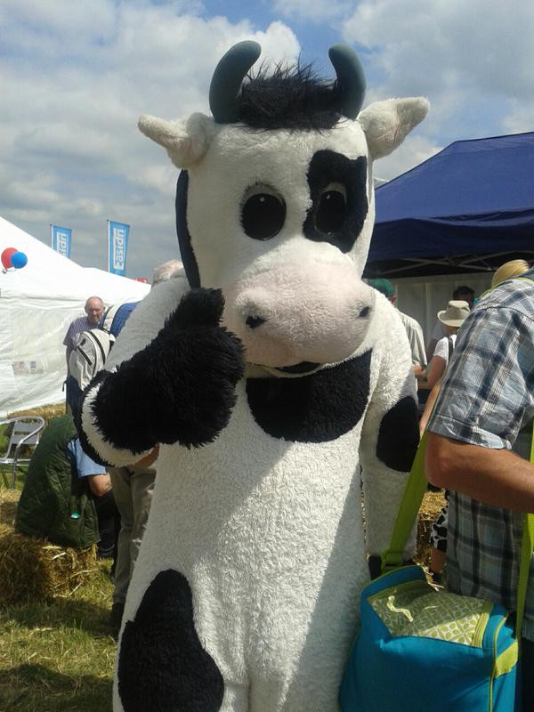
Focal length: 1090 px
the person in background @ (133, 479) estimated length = 162cm
